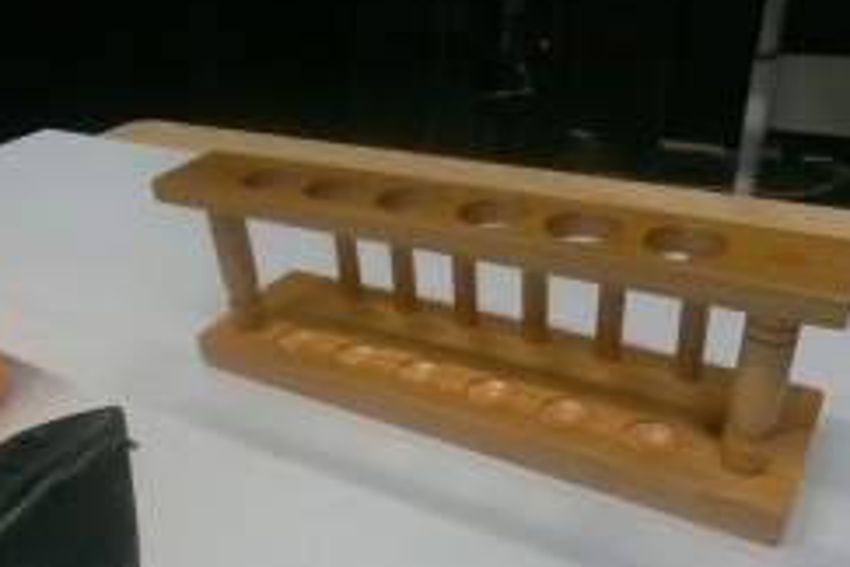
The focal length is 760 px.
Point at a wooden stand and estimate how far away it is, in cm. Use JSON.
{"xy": [680, 435], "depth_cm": 25.2}
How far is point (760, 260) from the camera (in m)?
0.199
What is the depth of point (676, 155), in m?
2.123
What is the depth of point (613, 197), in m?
0.494
